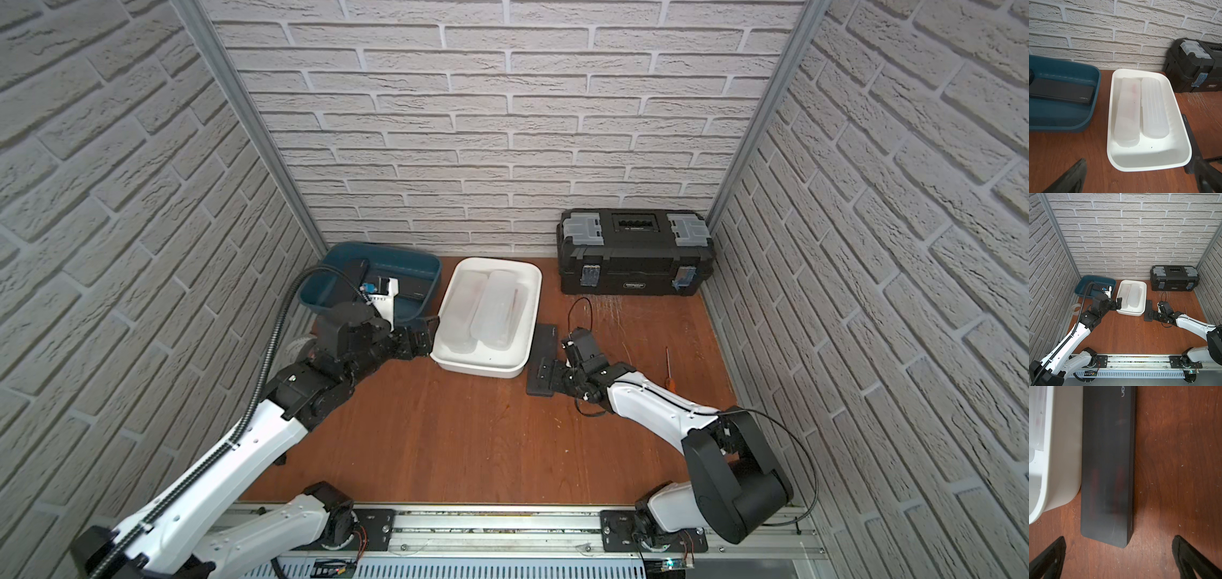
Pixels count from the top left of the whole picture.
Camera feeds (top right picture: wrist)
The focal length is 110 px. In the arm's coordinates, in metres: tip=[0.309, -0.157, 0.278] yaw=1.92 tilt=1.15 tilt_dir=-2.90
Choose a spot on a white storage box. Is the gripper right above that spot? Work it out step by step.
White storage box: pixel (1149, 166)
Spot straight below the gripper: (1118, 181)
Offset right in the picture ≈ 0.066 m
Offset up in the picture ≈ 0.025 m
Picture right, in the arm's axes = (cos(yaw), sin(yaw)) = (cos(1.92), sin(1.92)) = (-0.342, 0.940)
Picture up, in the arm's axes = (-sin(yaw), cos(yaw)) = (-0.940, -0.342)
Move = offset right × picture right + offset up × picture up = 0.066 × (-0.342, 0.940) + 0.025 × (-0.940, -0.342) = (-0.046, 0.053) m
Target = tip + move = (0.309, -0.157) + (-0.046, 0.053) = (0.263, -0.104) m
Distance to move = √((-0.046)² + 0.053²) = 0.070 m
Lined up (within 0.02 m)? 0.070 ≥ 0.02, so no
